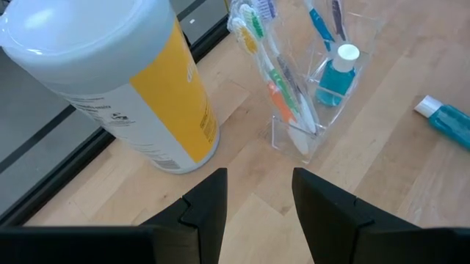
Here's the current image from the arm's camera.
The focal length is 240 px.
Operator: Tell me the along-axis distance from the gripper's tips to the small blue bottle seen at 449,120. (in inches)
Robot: 7.0 inches
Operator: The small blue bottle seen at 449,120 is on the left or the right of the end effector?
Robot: right
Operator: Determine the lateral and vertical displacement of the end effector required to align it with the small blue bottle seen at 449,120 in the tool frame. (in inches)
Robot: 9.7 inches right, then 1.0 inches down
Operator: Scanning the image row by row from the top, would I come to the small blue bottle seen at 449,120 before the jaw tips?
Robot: yes
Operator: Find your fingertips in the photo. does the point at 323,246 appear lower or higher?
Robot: lower
